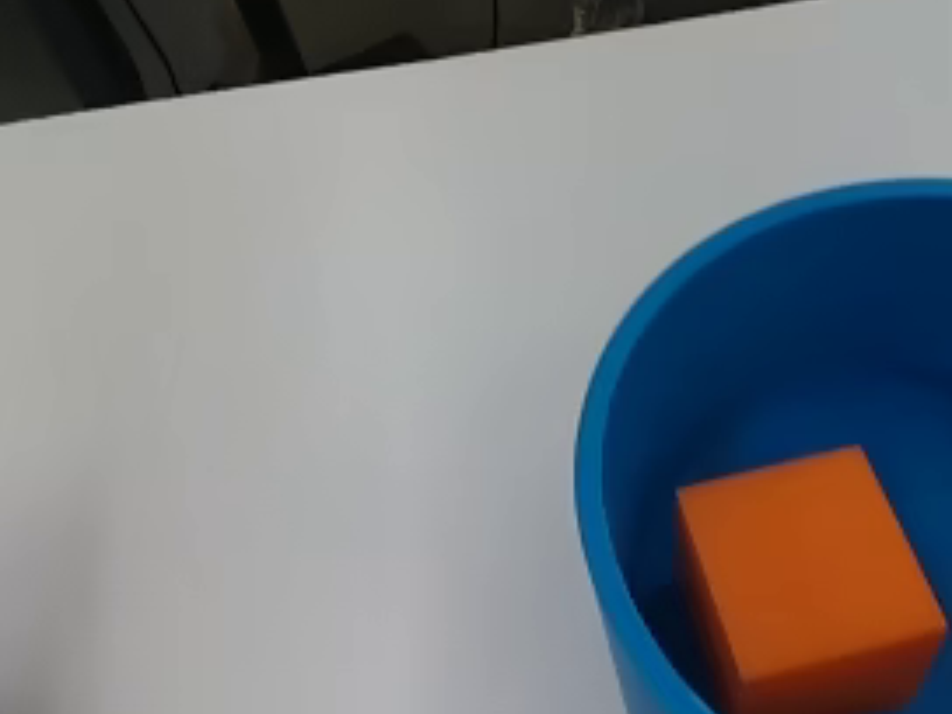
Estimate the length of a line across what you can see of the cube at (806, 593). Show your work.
True span ≈ 5.5 cm
Edge pixels: (703, 622), (916, 564)
Apparent span = √((916 − 703)² + (622 − 564)²) = 221 px
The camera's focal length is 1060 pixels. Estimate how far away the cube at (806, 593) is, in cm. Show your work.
Depth = focal length × true span ÷ apparent span = 1060 × 5.5 ÷ 221 = 26.4 cm
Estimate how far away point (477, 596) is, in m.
0.339
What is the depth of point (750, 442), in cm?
33.1
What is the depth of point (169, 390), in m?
0.407
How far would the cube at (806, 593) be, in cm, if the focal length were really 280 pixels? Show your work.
Depth = focal length × true span ÷ apparent span = 280 × 5.5 ÷ 221 = 7.0 cm
